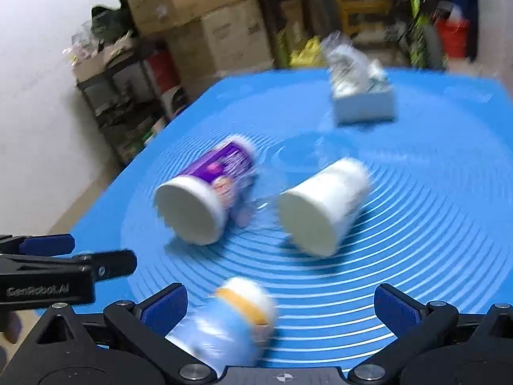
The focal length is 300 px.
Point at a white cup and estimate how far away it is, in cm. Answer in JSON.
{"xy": [319, 210], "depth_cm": 23.6}
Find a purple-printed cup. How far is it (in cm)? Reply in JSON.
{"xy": [194, 203], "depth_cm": 27.3}
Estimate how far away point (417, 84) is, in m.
0.49
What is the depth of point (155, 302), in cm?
10.1
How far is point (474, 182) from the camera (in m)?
0.29
